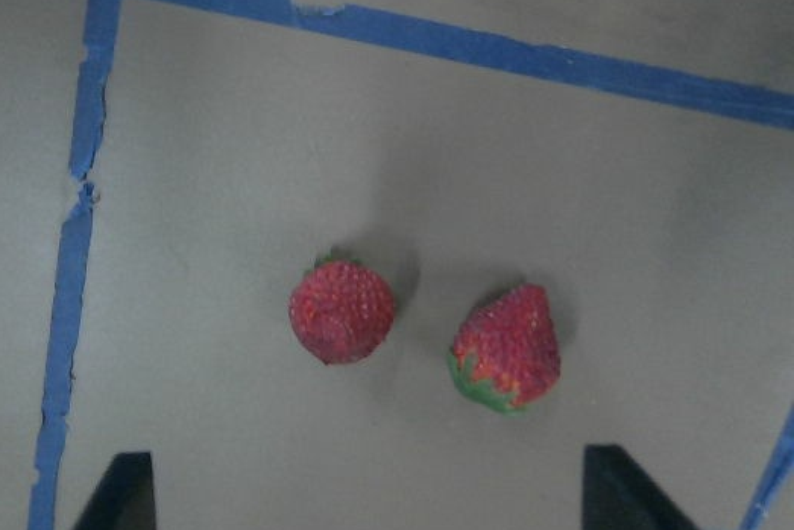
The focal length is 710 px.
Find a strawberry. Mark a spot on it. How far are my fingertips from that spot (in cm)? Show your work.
Where the fingertips would meet: at (364, 465), depth: about 16.0 cm
Strawberry: at (506, 362), depth: about 20.1 cm
Forward = object depth - fingertip depth = 20.1 - 16.0 = 4.1 cm
Right of the fingertips: about 4.4 cm
Down from the fingertips: about -1.5 cm
Total distance = sqrt(forward^2 + right^2 + down^2) = sqrt(4.1^2 + 4.4^2 + (-1.5)^2) = 6.2 cm
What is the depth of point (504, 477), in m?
0.24
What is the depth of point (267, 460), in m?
0.24
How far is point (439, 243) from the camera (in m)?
0.22
